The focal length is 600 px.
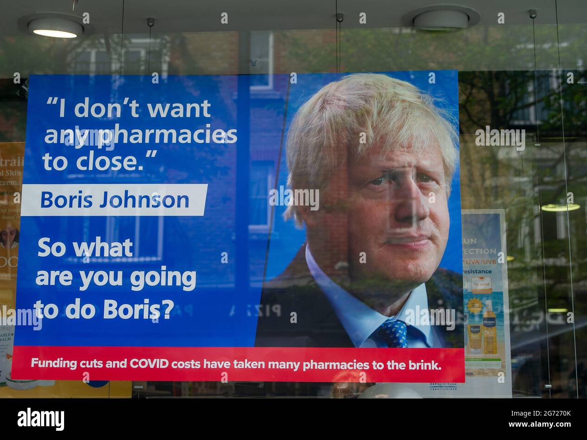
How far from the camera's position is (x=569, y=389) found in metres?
4.22

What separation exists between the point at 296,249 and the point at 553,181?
193 cm

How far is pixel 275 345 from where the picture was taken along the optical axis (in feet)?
13.7

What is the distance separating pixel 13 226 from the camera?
435 centimetres

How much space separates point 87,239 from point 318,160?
1.75 m

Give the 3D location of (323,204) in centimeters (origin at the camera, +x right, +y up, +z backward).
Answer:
(21, 11, -425)

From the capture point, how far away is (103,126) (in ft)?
14.4

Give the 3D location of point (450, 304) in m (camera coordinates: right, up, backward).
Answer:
(1.10, -0.59, -4.18)

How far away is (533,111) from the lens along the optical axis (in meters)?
4.37

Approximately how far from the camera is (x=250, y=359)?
4.17 m

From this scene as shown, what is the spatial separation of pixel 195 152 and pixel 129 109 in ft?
1.97

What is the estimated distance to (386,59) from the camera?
438 centimetres

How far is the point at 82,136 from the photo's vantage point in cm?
438

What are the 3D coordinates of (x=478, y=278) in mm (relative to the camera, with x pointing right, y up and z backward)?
(1306, -409, -4209)

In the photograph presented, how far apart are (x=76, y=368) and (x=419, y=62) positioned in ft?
10.8

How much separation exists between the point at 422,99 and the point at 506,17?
914 millimetres

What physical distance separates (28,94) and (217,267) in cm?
194

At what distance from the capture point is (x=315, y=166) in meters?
4.31
